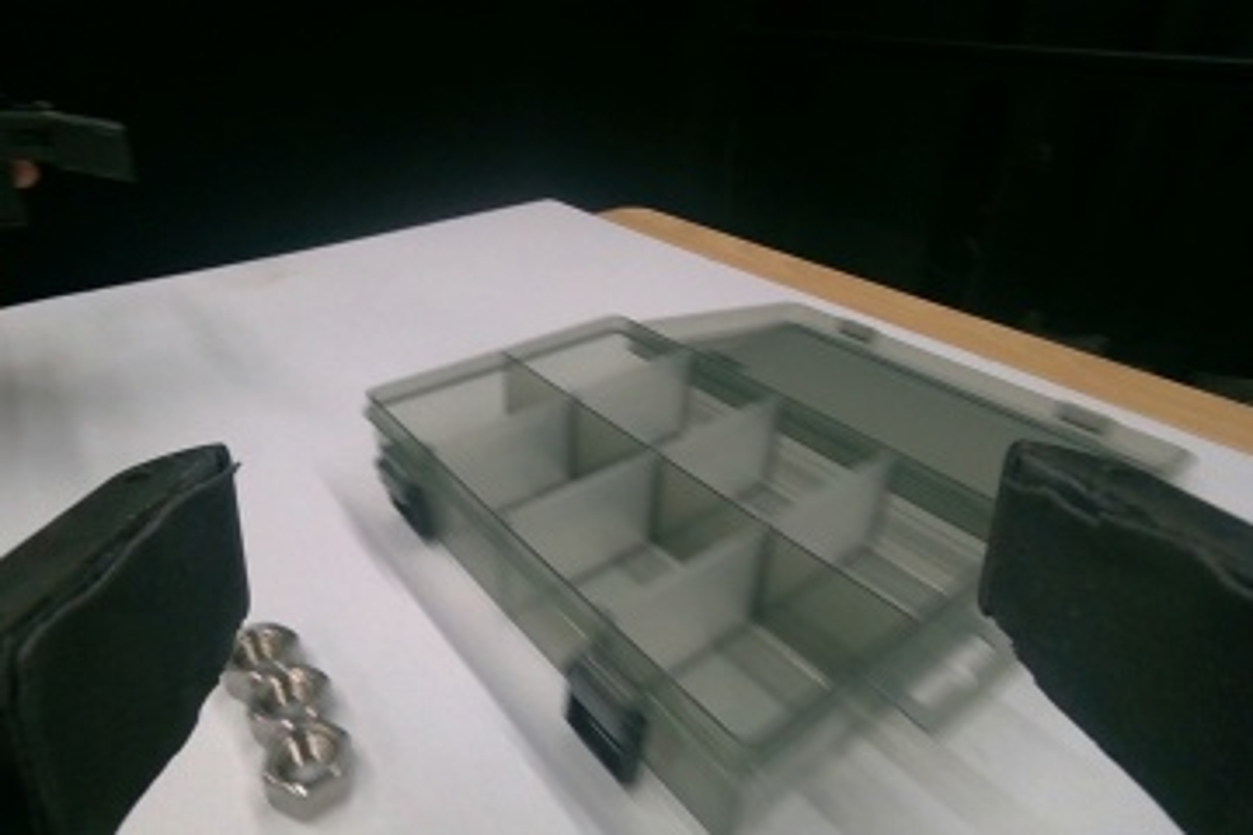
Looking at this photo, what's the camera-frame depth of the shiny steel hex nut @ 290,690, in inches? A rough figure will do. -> The camera is separated from the shiny steel hex nut @ 290,690 by 8 inches.
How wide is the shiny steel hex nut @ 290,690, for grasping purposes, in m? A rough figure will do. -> Edge to edge, the shiny steel hex nut @ 290,690 spans 0.02 meters.
